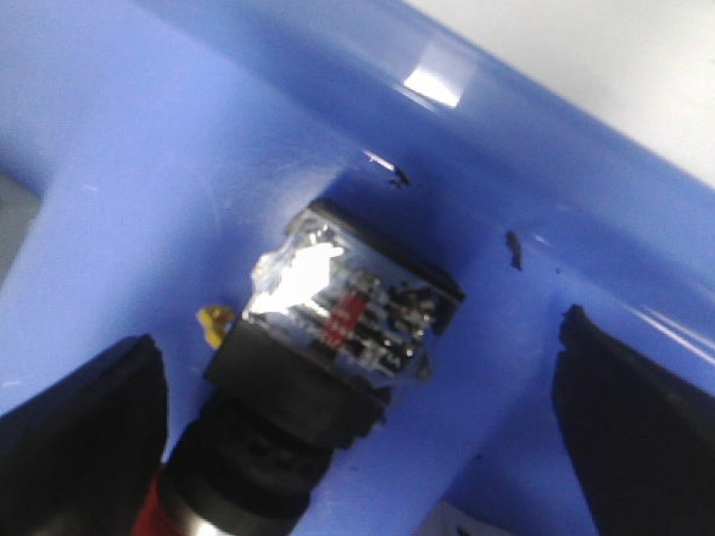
What depth does the camera see pixel (x=66, y=397) at? (Unit: centimeters)
Answer: 8.8 centimetres
Can you tell if pixel (x=649, y=311) is closer to the camera than the button located at (x=323, y=361)?
Answer: No
How much farther off is pixel (x=529, y=513) than pixel (x=239, y=328)? (Unit: centimeters)
Answer: 3.3 centimetres
which of pixel (x=82, y=367) and pixel (x=107, y=1) does the camera see from farther away
Answer: Pixel (x=107, y=1)
